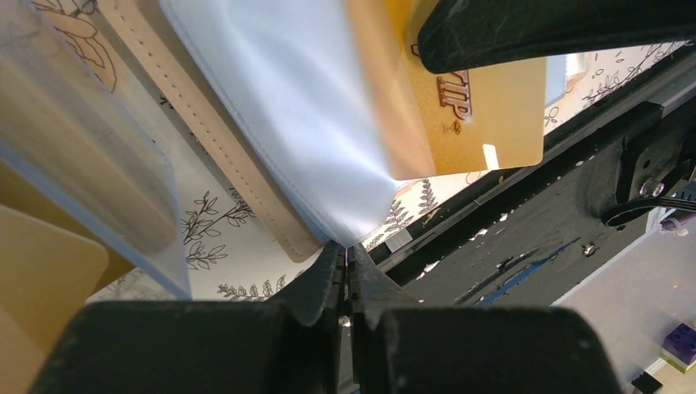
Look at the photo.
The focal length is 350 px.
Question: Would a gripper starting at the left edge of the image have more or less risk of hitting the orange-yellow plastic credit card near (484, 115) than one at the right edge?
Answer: Less

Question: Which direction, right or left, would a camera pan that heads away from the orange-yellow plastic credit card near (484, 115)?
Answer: Left

